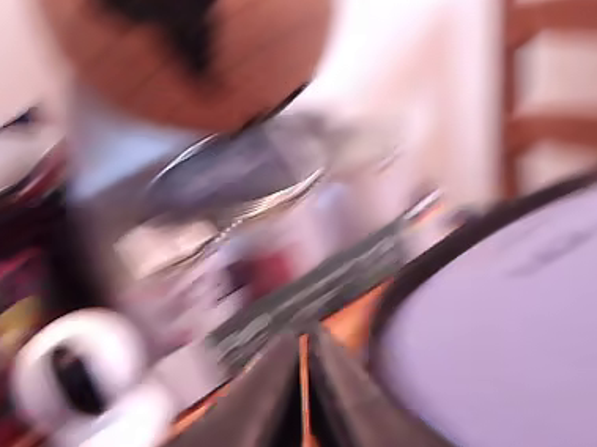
(1) distance camera the surface at (289,416)
Options: 6 cm | 11 cm | 3 cm | 2 cm
Solution: 11 cm
(2) distance camera the surface at (356,106)
Options: 88 cm | 193 cm | 924 cm | 422 cm
Solution: 88 cm
(3) distance camera the surface at (77,254)
Options: 264 cm | 126 cm | 60 cm | 553 cm
Solution: 60 cm
(4) distance camera the surface at (493,115)
Options: 59 cm | 26 cm | 39 cm | 90 cm
Solution: 90 cm
(5) distance camera the surface at (578,153)
Options: 83 cm | 54 cm
Solution: 83 cm
(6) distance camera the surface at (150,150)
Options: 70 cm | 37 cm
Solution: 70 cm
(7) Give me the range from the camera to the surface at (226,422).
Options: 10 cm | 5 cm
Solution: 10 cm
(8) In three-dimensional space, how far apart are the surface at (77,254) and the surface at (356,106)?
Options: 21 cm | 83 cm | 42 cm | 166 cm
Solution: 42 cm
